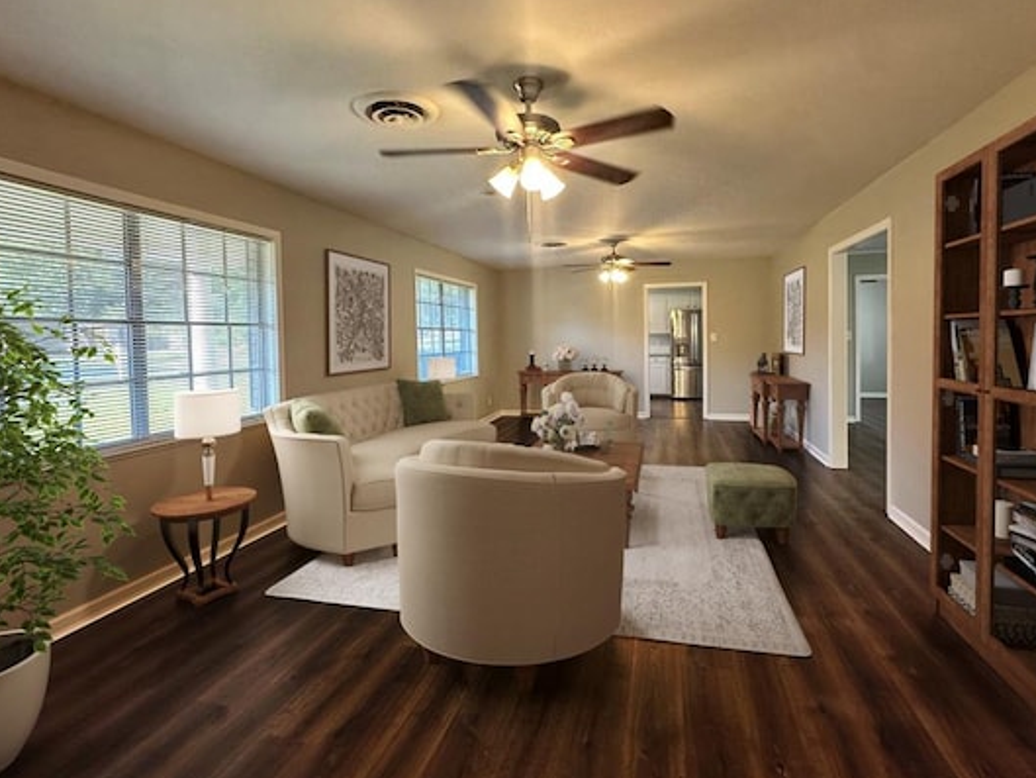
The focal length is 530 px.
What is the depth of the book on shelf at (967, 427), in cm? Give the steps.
Edge pixels: (965, 397), (965, 455)
Real span ~ 25.9 cm
Apparent span = 455 - 397 = 58 px
Distance from the camera = focal length * real span / apparent span = 530 * 25.9 / 58 = 236.7 cm
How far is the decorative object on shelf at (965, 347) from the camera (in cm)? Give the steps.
Edge pixels: (964, 319), (964, 382)
Real span ~ 27.2 cm
Apparent span = 382 - 319 = 63 px
Distance from the camera = focal length * real span / apparent span = 530 * 27.2 / 63 = 228.8 cm
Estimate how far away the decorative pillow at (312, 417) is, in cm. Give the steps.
Edge pixels: (291, 422), (339, 423)
Real span ~ 29.5 cm
Apparent span = sqrt((339 - 291)**2 + (423 - 422)**2) = 48 px
Distance from the camera = focal length * real span / apparent span = 530 * 29.5 / 48 = 325.7 cm
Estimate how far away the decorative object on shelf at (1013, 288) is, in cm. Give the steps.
Edge pixels: (1011, 267), (1017, 309)
Real span ~ 16.1 cm
Apparent span = sqrt((1017 - 1011)**2 + (309 - 267)**2) = 42 px
Distance from the camera = focal length * real span / apparent span = 530 * 16.1 / 42 = 203.2 cm
